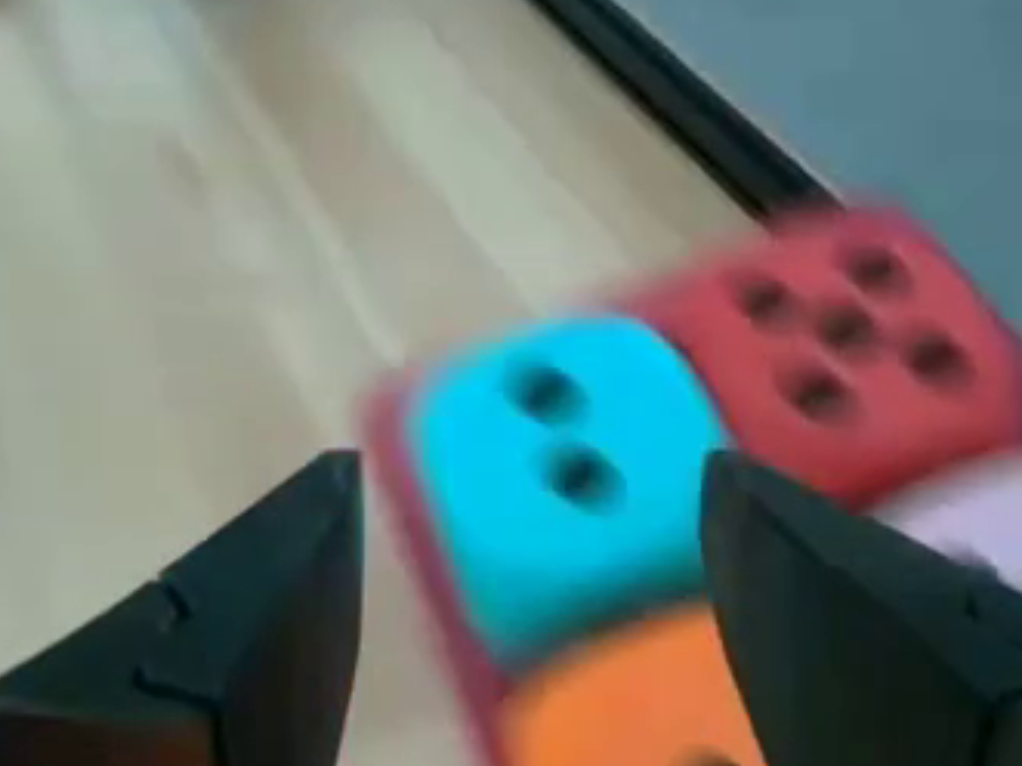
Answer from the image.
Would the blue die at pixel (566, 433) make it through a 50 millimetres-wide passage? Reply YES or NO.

NO

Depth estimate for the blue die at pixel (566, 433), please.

Approx. 261 millimetres

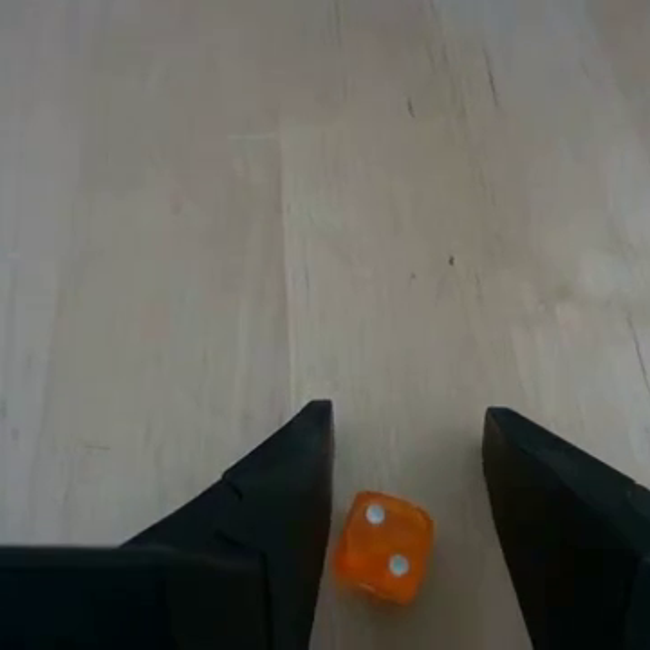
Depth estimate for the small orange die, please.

Approx. 94 millimetres

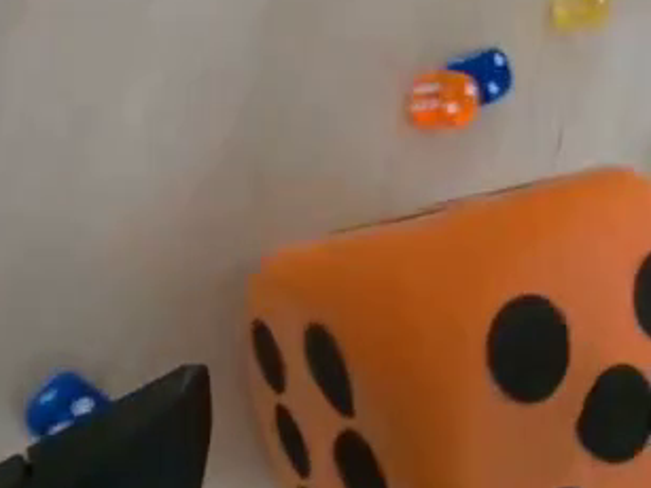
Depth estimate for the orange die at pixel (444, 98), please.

Approx. 184 millimetres

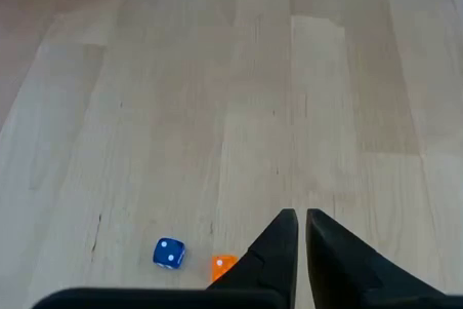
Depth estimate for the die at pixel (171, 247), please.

Approx. 191 millimetres

